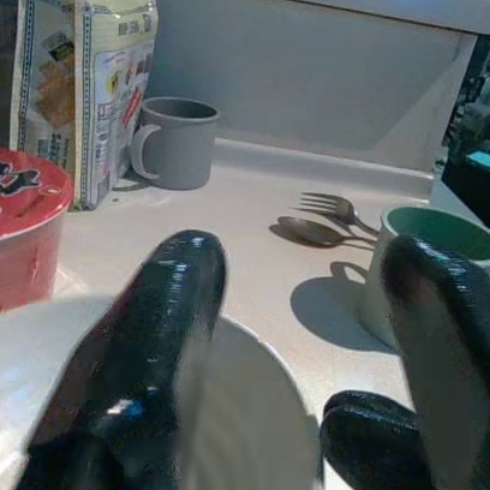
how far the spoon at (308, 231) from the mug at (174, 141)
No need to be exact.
It's about 163 mm.
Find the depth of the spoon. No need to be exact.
That's 477 mm.
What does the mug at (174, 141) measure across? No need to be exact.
My estimate is 88 mm.
